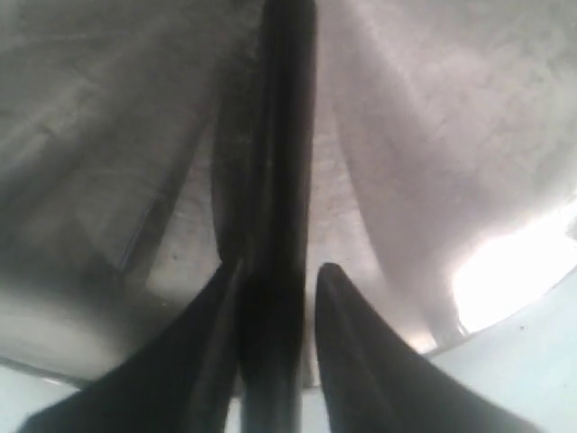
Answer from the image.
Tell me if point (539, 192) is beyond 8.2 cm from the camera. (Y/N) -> Y
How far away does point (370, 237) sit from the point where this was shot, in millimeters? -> From the viewpoint of this photo, point (370, 237) is 134 mm away.
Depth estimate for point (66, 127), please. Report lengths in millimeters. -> Point (66, 127) is at a depth of 108 mm.
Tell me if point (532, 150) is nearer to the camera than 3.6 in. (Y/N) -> N
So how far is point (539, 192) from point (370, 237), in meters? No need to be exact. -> A straight line from point (539, 192) to point (370, 237) would be 0.06 m long.
